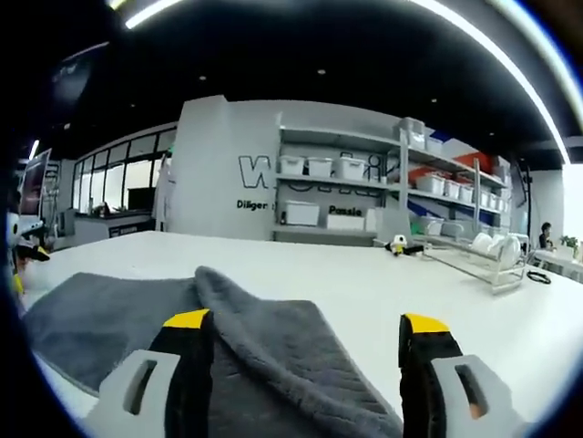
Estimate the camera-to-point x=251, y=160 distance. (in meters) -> 2.55 metres
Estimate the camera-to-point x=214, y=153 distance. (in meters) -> 2.43 metres
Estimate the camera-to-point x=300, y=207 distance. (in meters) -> 2.25 metres
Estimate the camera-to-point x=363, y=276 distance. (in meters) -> 0.54 metres
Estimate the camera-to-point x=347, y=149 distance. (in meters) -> 2.57 metres
